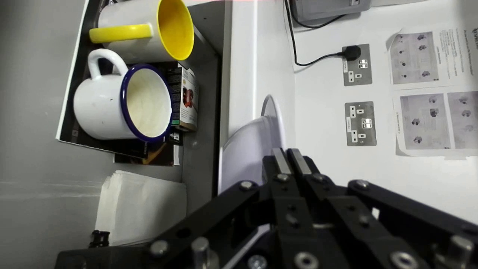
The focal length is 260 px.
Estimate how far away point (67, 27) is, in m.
0.294
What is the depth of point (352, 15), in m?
0.900
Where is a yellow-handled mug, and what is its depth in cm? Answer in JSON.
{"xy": [145, 30], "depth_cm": 29.2}
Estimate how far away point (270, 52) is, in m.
0.440
